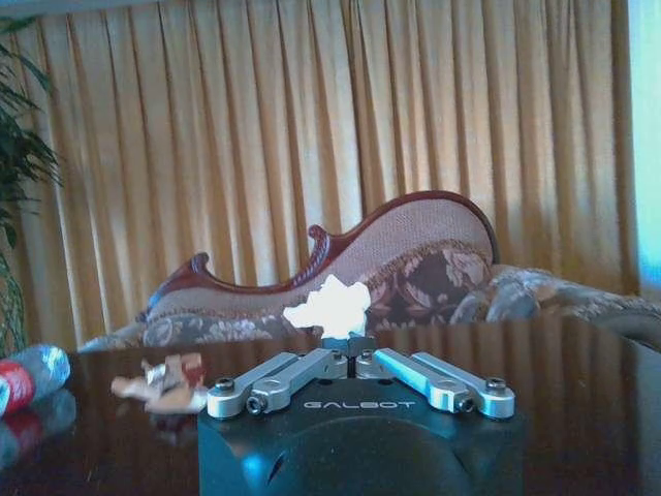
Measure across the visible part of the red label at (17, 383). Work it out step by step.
True span: about 5.7 cm
Edge pixels: (17, 363), (17, 409)
Span in pixels = 409 - 363 = 46 px
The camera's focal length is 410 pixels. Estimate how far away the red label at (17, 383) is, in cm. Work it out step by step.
Depth = focal length * true span / span in pixels = 410 * 5.7 / 46 = 50.8 cm
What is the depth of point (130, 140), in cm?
243.1
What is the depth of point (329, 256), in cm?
190.4
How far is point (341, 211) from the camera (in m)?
2.39
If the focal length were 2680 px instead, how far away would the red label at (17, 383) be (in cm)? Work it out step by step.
Depth = focal length * true span / span in pixels = 2680 * 5.7 / 46 = 332.1 cm
